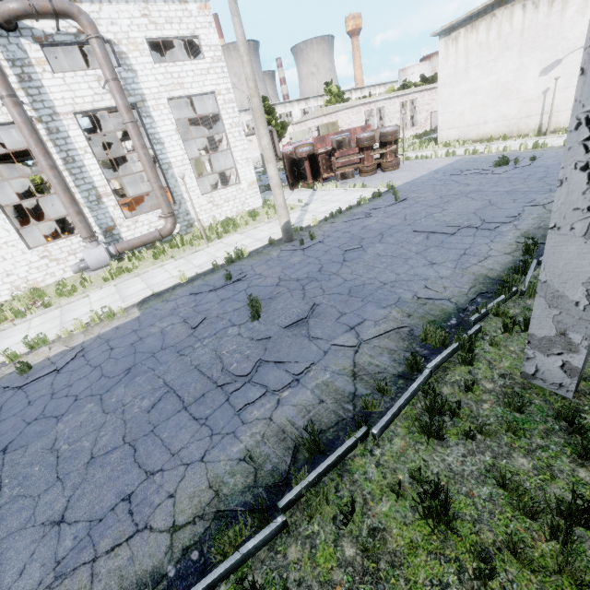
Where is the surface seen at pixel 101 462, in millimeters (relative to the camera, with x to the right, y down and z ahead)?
(-3117, 2701, 4762)

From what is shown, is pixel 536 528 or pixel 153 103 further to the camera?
pixel 153 103

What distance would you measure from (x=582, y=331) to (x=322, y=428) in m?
3.52

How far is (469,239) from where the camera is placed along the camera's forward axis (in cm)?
888

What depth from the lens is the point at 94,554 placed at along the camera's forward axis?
142 inches

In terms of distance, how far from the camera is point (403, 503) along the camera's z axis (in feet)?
11.0

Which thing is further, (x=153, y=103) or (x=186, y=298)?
(x=153, y=103)

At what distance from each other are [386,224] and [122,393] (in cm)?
1027

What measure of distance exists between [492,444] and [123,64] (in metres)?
20.1

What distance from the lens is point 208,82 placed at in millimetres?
16719

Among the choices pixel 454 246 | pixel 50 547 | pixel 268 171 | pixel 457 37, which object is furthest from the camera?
pixel 457 37

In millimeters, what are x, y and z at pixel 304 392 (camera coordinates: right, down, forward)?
(168, 1683, 5105)

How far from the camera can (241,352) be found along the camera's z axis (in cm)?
642

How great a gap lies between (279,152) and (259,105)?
3672 cm

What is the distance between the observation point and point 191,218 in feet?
59.5

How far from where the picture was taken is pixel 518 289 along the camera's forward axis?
6258 millimetres

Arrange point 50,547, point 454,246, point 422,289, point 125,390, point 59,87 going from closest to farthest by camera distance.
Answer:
point 50,547
point 125,390
point 422,289
point 454,246
point 59,87

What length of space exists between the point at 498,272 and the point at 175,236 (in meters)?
15.8

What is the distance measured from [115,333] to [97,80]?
13.1m

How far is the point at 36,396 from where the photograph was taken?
672 cm

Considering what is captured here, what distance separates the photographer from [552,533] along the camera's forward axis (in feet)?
9.11

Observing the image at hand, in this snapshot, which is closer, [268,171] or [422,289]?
[422,289]

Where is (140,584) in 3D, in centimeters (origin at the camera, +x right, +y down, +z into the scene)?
(-169, 318, 324)
